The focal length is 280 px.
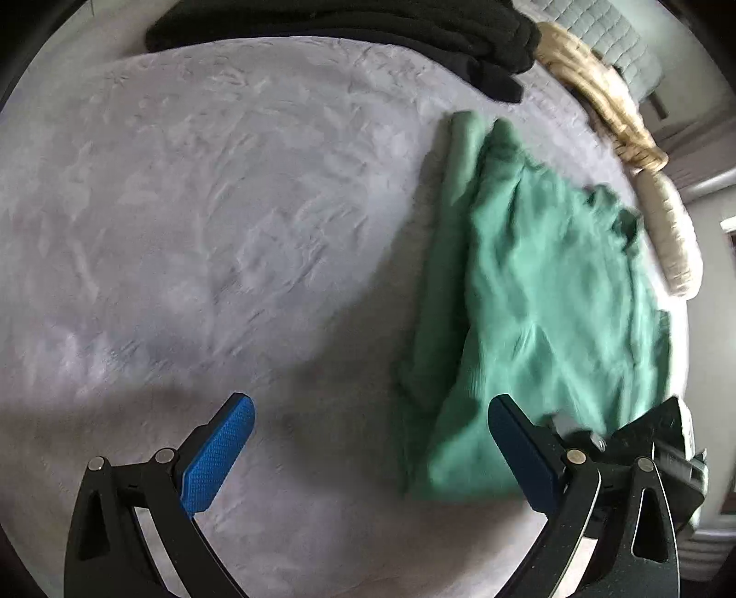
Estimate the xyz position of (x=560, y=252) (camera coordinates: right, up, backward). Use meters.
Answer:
(0.176, 0.054, -0.212)

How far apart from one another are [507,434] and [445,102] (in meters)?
0.275

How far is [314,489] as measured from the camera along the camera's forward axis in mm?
146

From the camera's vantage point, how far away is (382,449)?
0.528 ft

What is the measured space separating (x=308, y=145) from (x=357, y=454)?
202 mm

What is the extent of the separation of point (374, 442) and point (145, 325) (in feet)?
0.512

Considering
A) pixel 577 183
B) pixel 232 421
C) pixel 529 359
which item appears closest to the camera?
pixel 232 421

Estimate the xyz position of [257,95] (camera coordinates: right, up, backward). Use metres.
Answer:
(-0.084, 0.162, -0.153)

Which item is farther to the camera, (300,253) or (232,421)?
(300,253)

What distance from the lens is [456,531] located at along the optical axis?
164mm

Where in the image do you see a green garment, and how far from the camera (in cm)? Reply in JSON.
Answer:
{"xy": [529, 285], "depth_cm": 18.4}

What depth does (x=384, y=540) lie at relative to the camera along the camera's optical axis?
15.1 centimetres

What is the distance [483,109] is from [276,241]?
0.261m

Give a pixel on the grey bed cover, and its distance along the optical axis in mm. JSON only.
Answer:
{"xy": [184, 207], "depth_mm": 138}

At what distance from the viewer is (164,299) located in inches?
5.19

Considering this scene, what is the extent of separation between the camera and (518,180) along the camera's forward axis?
0.616 feet

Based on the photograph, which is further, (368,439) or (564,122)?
(564,122)

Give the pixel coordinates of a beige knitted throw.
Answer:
(607,106)

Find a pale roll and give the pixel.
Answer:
(671, 239)

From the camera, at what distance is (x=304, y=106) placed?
0.165 meters

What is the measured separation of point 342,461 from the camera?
6.04 inches
